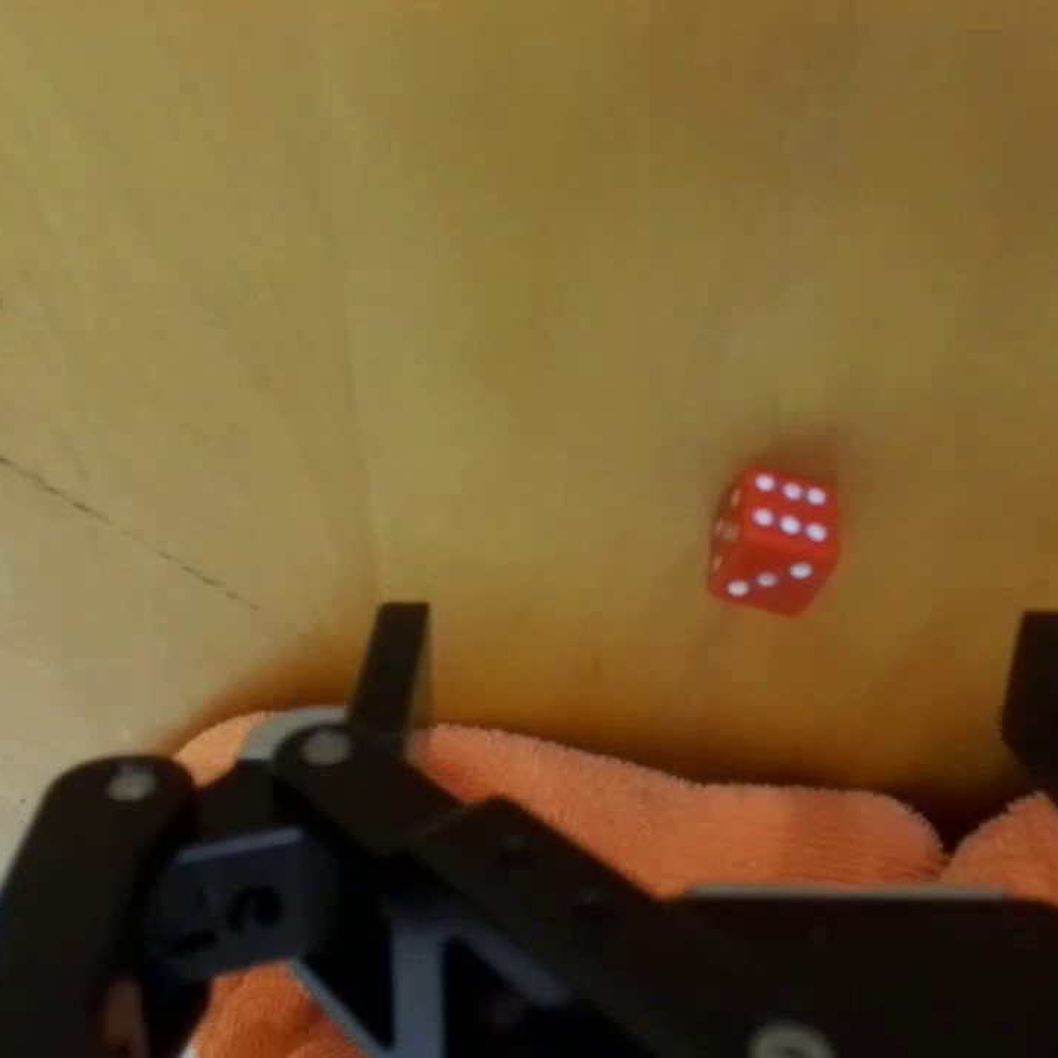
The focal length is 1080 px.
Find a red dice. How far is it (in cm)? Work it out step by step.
Position in the image: (773, 534)
Endpoints: (761, 609), (790, 476)
Size in pixels = √((790 − 761)² + (609 − 476)²) = 136 px
Real size ≈ 2.1 cm
Depth = focal length × real size / size in pixels = 1080 × 2.1 / 136 = 16.7 cm
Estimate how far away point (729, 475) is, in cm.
16.7
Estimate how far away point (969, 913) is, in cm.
9.3
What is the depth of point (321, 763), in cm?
11.1
